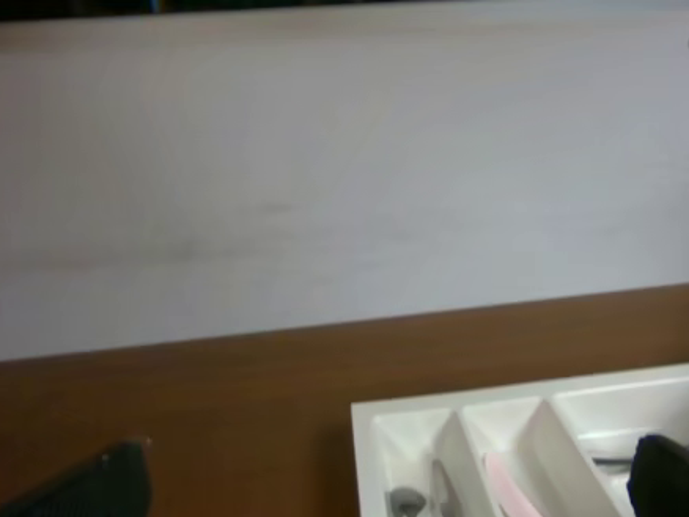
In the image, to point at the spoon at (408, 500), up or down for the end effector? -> down
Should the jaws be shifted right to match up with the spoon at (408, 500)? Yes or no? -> yes
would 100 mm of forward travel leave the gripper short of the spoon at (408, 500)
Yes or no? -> yes
